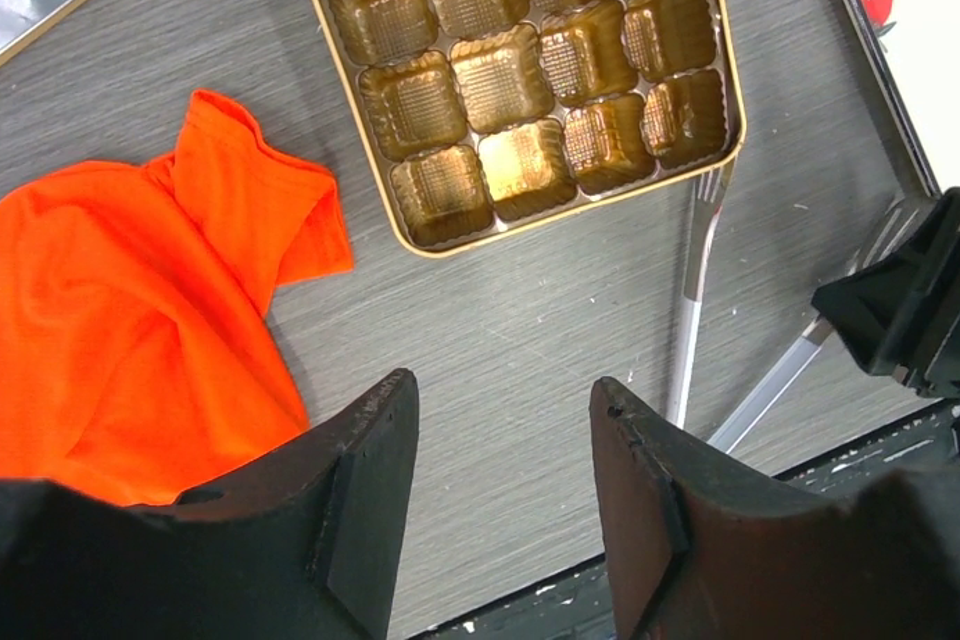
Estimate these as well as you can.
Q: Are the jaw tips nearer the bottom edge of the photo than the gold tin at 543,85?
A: yes
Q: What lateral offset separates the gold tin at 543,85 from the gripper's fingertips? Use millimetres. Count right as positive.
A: +19
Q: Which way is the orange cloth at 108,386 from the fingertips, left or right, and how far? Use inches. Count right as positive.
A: -7.5
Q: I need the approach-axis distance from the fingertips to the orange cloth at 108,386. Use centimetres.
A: 7.4
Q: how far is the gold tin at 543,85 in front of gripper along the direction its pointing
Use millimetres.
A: 203
